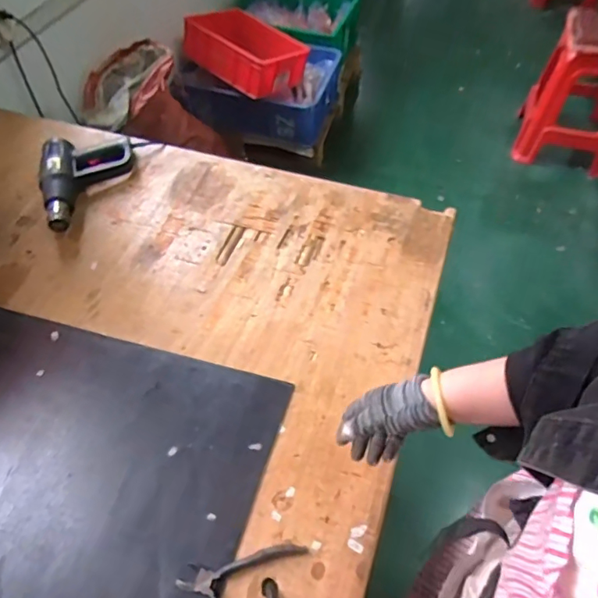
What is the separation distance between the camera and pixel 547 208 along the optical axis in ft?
6.143

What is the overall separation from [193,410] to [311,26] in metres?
2.097

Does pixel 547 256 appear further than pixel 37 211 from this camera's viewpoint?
Yes

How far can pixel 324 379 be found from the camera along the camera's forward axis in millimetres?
718

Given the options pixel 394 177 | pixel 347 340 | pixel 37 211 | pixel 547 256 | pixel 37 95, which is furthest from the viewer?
pixel 394 177

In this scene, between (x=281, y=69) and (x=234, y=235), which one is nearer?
(x=234, y=235)

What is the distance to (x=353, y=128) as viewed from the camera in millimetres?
2156

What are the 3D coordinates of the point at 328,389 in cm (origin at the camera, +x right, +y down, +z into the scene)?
(4.5, 13.7, 71.1)

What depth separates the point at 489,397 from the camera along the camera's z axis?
453mm

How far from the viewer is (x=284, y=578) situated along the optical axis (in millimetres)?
584

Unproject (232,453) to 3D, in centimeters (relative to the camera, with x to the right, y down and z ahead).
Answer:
(-9.3, 21.5, 66.7)

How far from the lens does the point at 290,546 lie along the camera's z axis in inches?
23.56

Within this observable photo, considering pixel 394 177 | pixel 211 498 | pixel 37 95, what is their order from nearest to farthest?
1. pixel 211 498
2. pixel 37 95
3. pixel 394 177

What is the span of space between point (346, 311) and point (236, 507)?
0.335 meters

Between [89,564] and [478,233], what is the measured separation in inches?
64.75

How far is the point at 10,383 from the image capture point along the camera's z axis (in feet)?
2.471

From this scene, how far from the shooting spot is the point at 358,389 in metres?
0.709

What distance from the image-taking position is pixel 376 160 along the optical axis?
2.115 metres

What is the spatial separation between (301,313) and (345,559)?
0.358m

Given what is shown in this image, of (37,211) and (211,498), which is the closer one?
(211,498)

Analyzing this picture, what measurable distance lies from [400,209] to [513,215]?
1.198 m

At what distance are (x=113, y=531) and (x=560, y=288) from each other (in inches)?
61.81

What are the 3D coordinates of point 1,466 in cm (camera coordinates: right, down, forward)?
(-41.9, 23.6, 68.6)
